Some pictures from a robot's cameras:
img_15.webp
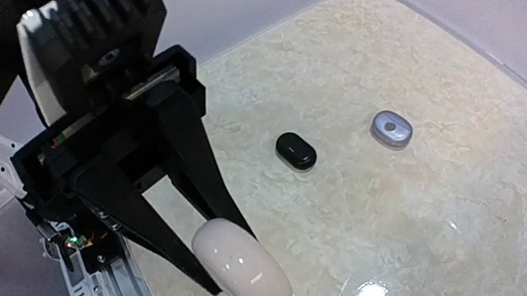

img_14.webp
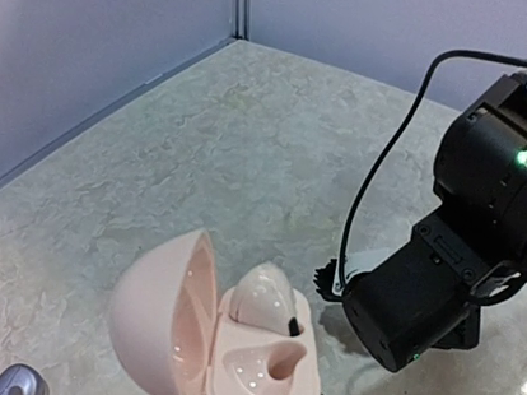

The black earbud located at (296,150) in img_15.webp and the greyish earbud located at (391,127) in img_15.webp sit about 143 millimetres from each other.
